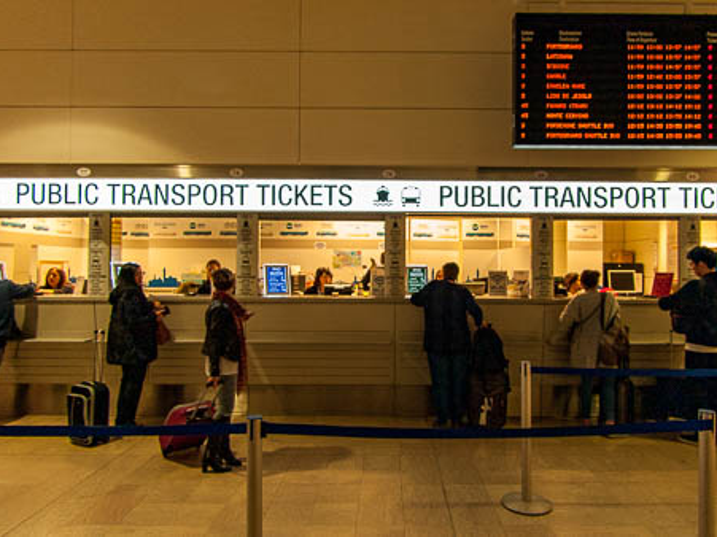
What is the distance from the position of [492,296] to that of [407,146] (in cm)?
186

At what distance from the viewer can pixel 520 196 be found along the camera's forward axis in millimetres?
6113

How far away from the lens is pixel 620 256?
30.5ft

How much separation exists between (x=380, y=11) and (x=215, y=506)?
16.4 feet

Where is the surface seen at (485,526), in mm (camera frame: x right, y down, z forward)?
(786, 1593, 3511)

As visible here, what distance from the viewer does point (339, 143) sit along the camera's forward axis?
20.2 ft

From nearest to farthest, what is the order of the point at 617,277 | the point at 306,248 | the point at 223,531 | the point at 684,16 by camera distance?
the point at 223,531
the point at 684,16
the point at 617,277
the point at 306,248

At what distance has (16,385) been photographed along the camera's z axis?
6.46 meters

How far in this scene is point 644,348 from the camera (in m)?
6.03

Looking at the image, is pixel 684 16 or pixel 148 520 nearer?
pixel 148 520

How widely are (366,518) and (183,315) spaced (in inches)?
133

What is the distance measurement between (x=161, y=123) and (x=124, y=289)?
1904 mm

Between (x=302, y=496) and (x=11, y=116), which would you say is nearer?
(x=302, y=496)

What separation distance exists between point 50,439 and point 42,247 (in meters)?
2.76

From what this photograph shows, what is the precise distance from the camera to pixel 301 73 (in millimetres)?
6194

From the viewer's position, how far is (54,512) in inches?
156

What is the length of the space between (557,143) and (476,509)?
11.6 ft

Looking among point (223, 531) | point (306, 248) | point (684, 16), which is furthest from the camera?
point (306, 248)

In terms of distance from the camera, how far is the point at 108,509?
3979 millimetres

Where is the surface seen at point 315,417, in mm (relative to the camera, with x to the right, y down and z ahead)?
(-453, 1590, 6211)

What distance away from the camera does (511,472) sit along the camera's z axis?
14.6 ft

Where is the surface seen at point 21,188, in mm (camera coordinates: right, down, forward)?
(-3588, -858, 6409)
